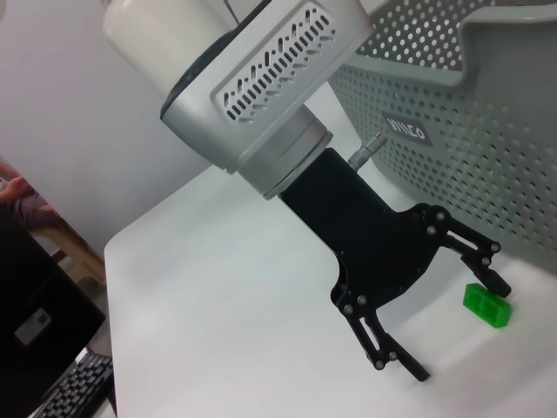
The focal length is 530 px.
* **range to the surface at column 279, row 296 (centimeters):** 47
* **the surface at column 524, row 16 depth (centimeters):** 20
* **camera range to the surface at column 197, row 274 (centimeters):** 58
* **depth to the surface at column 34, row 32 (centimeters):** 71
* **the surface at column 24, row 238 distance from lens (centimeters):** 72
* **range to the surface at column 71, row 77 (centimeters):** 74
